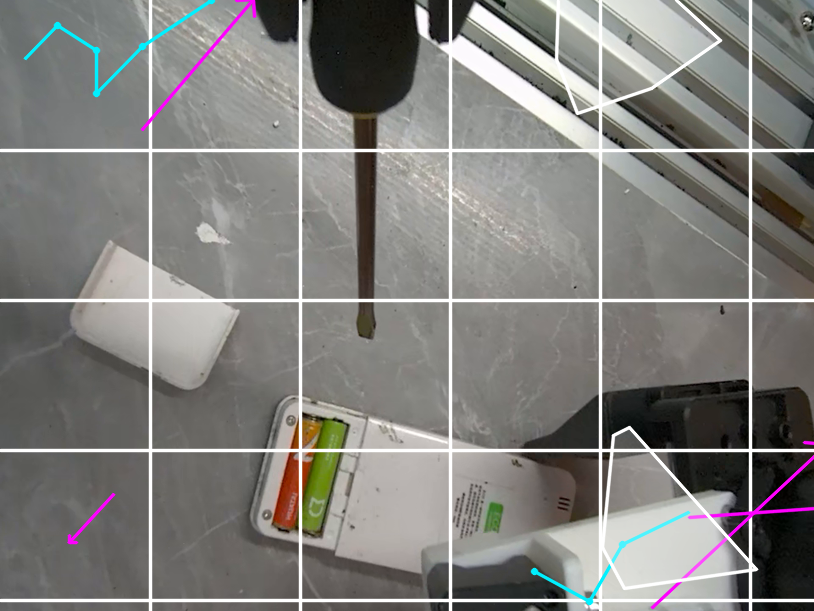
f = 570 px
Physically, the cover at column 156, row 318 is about 0.06 m in length.
